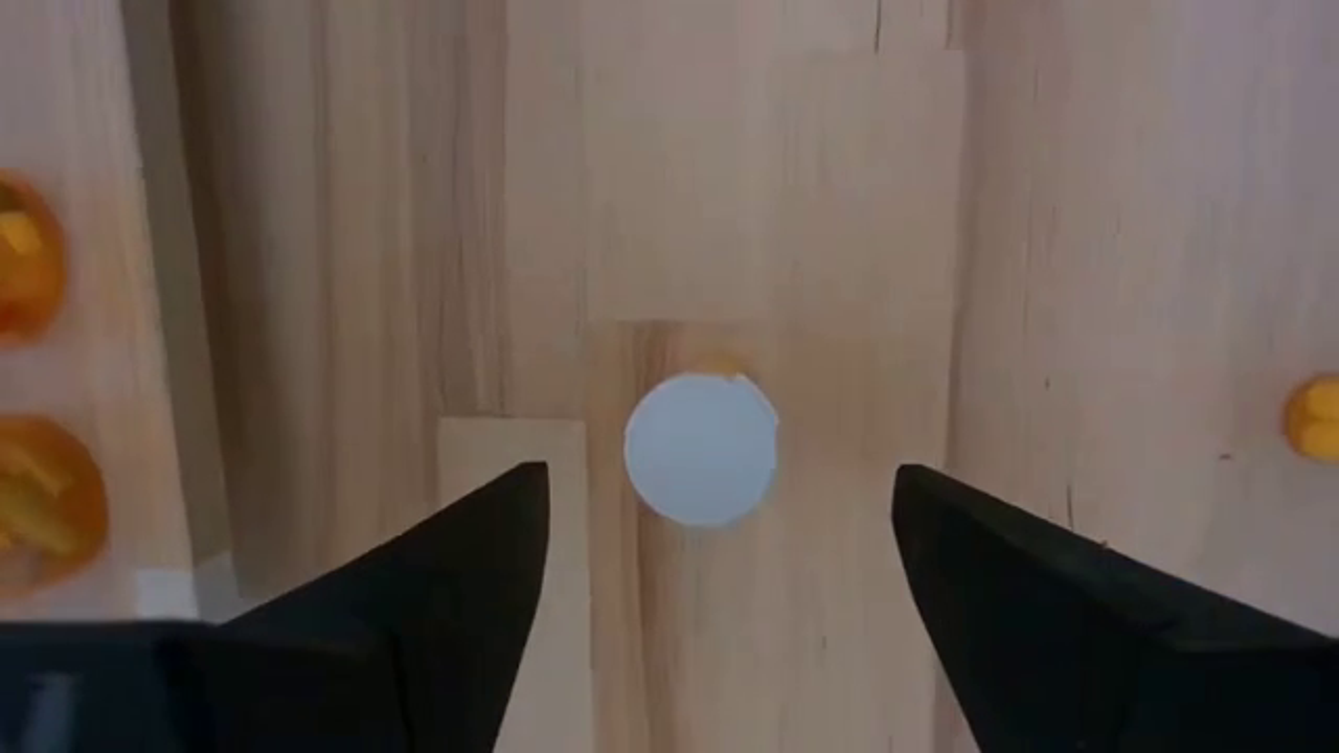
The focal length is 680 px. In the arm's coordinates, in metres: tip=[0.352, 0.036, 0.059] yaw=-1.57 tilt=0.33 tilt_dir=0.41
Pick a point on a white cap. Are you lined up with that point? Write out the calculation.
White cap: at (701, 444)
Spot straight below the gripper: (740, 488)
Error right in the image ~ -0.006 m
Error up in the image ~ 0.008 m
Image right, in the arm's axes = (cos(yaw), sin(yaw)) = (cos(-1.57), sin(-1.57)) = (0.001, -1.000)
Image up, in the arm's axes = (-sin(yaw), cos(yaw)) = (1.000, 0.001)
Move = error right * image right + error up * image up = -0.006 * (0.001, -1.000) + 0.008 * (1.000, 0.001) = (0.008, 0.006) m
Goal = tip + move = (0.352, 0.036) + (0.008, 0.006) = (0.360, 0.042) m
Distance to move = sqrt(0.008**2 + 0.006**2) = 0.010 m
Lined up (within 0.02 m)? 0.010 < 0.02, so yes
